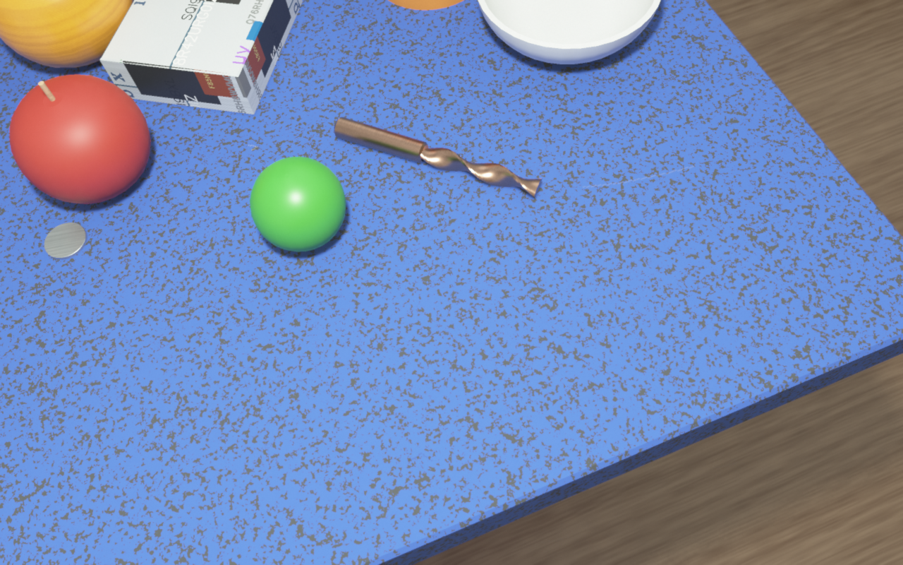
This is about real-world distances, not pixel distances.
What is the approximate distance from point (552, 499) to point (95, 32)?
0.323m

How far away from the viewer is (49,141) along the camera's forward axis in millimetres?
349

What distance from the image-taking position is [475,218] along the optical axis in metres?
0.376

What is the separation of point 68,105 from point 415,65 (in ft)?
0.565

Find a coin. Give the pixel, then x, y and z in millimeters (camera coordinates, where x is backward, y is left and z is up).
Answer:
(65, 241), at (-383, 186, 20)

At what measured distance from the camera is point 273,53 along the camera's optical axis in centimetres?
42.8

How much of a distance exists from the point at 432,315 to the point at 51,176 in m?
0.182

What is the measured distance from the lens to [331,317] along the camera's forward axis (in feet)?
1.166

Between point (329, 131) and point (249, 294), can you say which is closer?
point (249, 294)

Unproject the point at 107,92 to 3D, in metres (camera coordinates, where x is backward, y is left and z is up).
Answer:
(-0.365, 0.158, 0.087)

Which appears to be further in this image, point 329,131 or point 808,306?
point 329,131

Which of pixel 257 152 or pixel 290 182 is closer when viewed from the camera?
pixel 290 182

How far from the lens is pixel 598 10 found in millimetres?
433

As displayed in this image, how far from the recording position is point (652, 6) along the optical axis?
0.394m

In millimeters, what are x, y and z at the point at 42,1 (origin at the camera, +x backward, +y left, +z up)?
(-388, 200, 137)

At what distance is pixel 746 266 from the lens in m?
0.355

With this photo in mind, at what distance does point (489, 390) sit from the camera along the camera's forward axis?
33.4 cm

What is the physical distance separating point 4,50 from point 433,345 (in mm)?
313
